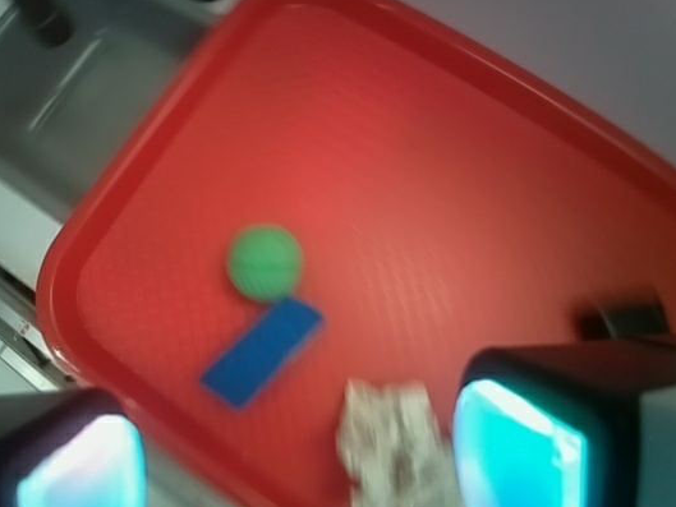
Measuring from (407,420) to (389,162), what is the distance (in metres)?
0.148

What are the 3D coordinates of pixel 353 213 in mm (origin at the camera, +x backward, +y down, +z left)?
(-254, -24, -9)

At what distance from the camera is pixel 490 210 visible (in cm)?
26.0

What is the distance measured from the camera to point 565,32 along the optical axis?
0.270 m

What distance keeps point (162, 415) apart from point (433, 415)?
0.489ft

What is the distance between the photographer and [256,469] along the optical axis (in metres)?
0.229

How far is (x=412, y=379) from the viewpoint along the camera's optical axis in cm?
24.3

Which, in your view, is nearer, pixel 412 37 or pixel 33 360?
pixel 33 360

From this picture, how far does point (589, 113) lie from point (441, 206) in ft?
0.364

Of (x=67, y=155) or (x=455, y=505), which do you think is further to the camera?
(x=67, y=155)

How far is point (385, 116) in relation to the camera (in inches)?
10.39

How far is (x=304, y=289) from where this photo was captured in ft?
0.808

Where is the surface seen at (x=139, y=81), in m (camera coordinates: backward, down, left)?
(-0.262, -0.114, 0.130)

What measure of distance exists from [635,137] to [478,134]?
0.324 ft

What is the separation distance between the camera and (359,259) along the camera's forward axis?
0.251m

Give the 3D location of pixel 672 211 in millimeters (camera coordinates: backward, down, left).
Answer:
(-266, -26, -213)

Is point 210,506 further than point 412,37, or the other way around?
point 412,37

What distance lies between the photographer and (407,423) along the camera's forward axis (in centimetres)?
22.2

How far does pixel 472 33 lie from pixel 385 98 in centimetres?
6.9

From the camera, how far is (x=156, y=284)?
0.242m

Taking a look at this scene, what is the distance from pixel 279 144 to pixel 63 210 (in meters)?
0.144
